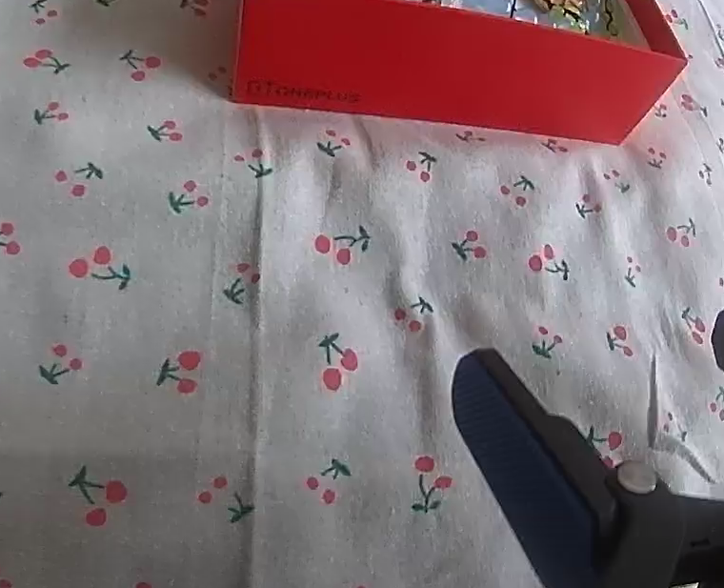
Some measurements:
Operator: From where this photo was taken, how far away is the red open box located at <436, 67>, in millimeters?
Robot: 194
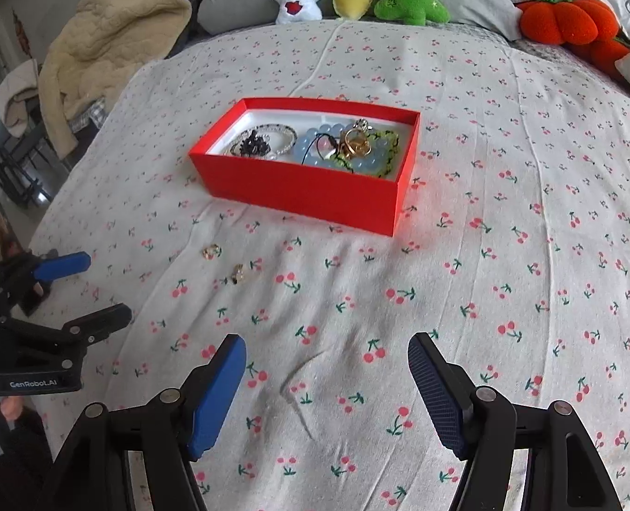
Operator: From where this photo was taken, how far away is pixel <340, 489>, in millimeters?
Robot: 116
